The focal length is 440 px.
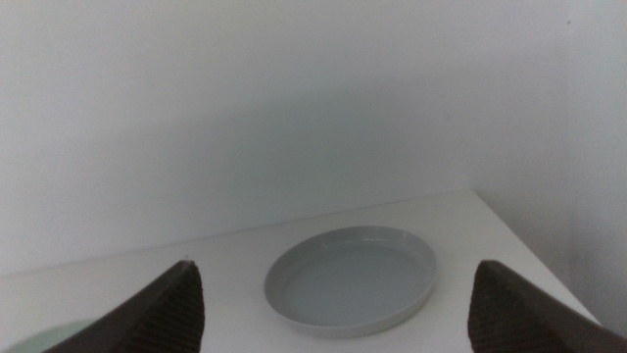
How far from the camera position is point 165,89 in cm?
60.4

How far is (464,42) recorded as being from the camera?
59.3 centimetres

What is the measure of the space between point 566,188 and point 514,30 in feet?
0.825

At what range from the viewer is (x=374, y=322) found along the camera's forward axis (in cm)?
39.6

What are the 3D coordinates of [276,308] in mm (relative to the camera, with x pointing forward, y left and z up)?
(455, 38, -136)

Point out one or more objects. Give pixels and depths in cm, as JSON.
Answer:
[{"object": "grey bowl", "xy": [352, 279], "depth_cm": 48.7}]

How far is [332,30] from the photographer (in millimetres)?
583

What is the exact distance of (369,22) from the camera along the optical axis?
58.1cm

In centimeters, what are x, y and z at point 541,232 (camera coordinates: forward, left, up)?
(69.0, -35.2, -8.9)

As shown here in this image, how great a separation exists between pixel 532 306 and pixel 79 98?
64.3cm

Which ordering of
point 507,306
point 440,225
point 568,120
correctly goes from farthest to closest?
point 568,120
point 440,225
point 507,306

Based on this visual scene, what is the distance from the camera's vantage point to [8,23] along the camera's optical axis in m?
0.572

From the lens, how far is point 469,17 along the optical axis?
1.909 ft

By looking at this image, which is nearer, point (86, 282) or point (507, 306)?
point (507, 306)

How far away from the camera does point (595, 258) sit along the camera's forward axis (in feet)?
2.006

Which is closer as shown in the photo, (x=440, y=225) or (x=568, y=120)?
(x=440, y=225)

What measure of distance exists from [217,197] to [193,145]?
3.34 inches

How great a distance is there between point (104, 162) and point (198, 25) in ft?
0.781
